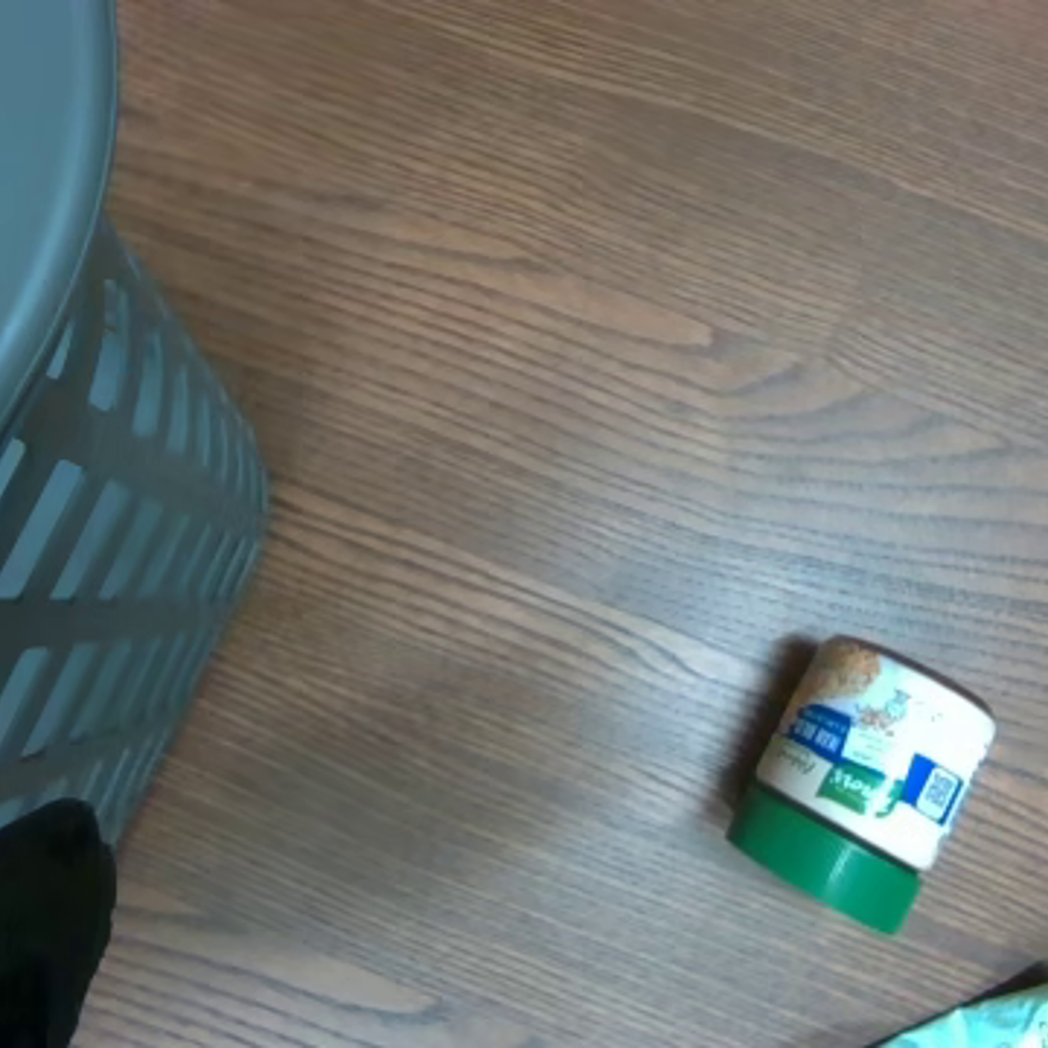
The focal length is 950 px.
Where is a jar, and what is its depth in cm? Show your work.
Position in the image: (851, 804)
Edges: (807, 891), (919, 667)
Size in the image = √((919 − 807)² + (891 − 667)²) = 250 px
Real size ≈ 8.2 cm
Depth = focal length × real size / size in the image = 950 × 8.2 / 250 = 31.2 cm
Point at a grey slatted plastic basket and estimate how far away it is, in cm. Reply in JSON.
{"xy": [21, 519], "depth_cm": 15.4}
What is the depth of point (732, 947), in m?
0.36
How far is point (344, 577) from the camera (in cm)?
37.0
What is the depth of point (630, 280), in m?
0.39
